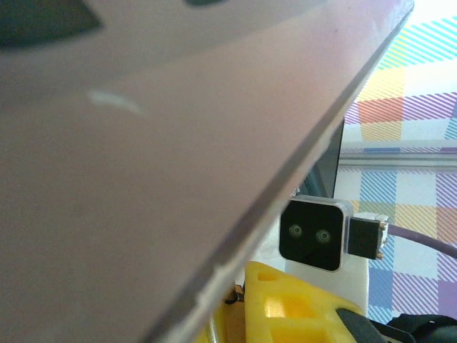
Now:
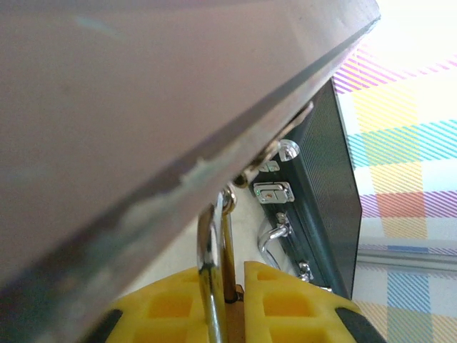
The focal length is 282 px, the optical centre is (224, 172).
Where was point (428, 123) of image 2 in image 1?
[420, 24]
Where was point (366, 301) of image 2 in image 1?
[343, 198]
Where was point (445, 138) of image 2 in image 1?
[434, 40]
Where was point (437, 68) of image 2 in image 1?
out of view
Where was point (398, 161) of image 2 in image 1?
[383, 67]
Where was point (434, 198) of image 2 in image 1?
[413, 102]
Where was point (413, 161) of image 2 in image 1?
[399, 67]
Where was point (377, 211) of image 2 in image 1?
[357, 118]
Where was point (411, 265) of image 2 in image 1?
[383, 164]
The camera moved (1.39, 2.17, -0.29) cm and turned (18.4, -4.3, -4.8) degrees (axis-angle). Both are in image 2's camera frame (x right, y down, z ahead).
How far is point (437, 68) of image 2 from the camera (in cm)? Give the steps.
In image 1: out of view, so can't triangulate
Estimated depth ≈ 38.8 cm
